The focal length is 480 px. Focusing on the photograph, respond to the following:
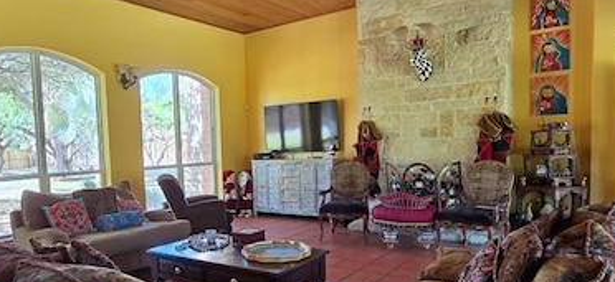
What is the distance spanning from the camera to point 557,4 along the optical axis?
5.83 metres

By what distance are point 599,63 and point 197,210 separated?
4.49m

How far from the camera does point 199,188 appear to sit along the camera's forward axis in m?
7.42

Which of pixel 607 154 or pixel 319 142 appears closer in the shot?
pixel 607 154

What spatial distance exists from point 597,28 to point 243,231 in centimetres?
431

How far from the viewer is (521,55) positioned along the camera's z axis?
603 cm

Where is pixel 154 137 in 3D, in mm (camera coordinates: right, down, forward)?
(-2187, -48, 6595)

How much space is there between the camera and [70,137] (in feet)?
17.9

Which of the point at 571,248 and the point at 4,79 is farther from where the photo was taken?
the point at 4,79

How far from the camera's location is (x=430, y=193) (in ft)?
19.1

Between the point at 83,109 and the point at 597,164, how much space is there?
5824 millimetres

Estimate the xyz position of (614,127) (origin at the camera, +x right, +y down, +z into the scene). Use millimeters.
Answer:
(3130, -114, 5483)

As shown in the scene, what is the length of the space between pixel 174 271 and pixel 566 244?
2.34 meters

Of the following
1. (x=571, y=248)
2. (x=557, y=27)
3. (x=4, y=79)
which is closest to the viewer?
(x=571, y=248)

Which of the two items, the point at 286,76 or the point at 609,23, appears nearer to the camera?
the point at 609,23

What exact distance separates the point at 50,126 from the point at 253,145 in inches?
140

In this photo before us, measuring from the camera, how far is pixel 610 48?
544 centimetres

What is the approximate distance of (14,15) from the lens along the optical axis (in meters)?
4.78

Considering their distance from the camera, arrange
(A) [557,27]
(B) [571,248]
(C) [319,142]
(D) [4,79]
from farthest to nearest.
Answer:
(C) [319,142], (A) [557,27], (D) [4,79], (B) [571,248]

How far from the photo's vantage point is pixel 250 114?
8.17 meters

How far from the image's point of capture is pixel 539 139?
19.1 feet

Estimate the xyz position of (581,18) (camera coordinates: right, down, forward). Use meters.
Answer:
(2.90, -1.30, 5.74)

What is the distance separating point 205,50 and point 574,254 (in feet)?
20.6
